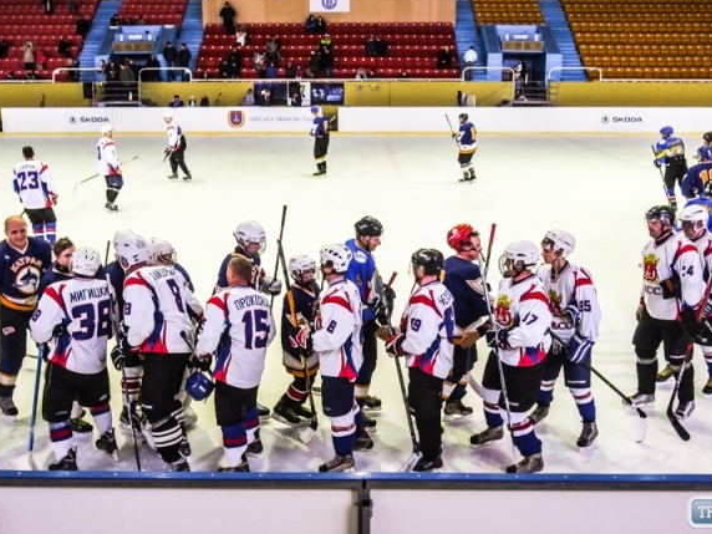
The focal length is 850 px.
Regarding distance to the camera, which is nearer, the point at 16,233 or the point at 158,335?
the point at 158,335

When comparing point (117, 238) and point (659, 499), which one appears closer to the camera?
point (659, 499)

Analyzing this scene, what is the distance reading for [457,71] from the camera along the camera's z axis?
25.7 meters

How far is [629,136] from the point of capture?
22.7m

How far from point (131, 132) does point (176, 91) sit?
206 centimetres

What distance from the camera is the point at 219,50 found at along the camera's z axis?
26397 mm

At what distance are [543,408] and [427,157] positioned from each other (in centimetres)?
1308

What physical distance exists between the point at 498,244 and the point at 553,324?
565 cm

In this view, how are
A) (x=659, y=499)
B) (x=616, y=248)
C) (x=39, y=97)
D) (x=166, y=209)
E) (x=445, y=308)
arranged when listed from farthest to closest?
(x=39, y=97) > (x=166, y=209) > (x=616, y=248) > (x=445, y=308) > (x=659, y=499)

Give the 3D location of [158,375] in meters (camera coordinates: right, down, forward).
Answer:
(-1.20, 0.66, 5.13)

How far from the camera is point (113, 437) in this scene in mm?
5647

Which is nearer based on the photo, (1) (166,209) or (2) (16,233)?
(2) (16,233)

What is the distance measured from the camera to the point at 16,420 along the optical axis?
6175mm

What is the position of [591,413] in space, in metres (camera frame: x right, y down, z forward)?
(1.59, 0.99, 5.73)

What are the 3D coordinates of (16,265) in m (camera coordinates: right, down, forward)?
(-2.50, -0.01, 6.21)

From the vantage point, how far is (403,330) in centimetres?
509

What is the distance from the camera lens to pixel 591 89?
2446 centimetres

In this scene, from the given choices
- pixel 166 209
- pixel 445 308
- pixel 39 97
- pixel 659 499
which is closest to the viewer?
pixel 659 499

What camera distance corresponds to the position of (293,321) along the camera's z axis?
569 centimetres

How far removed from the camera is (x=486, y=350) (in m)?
7.64

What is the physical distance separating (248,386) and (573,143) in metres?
17.5

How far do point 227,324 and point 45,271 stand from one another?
1968 millimetres

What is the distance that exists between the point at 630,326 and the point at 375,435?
339 cm
